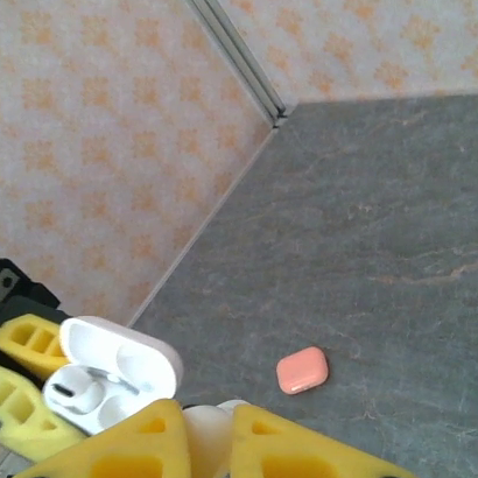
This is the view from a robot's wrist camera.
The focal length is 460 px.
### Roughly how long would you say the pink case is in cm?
~6.1 centimetres

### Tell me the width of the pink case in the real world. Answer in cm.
~4.3 centimetres

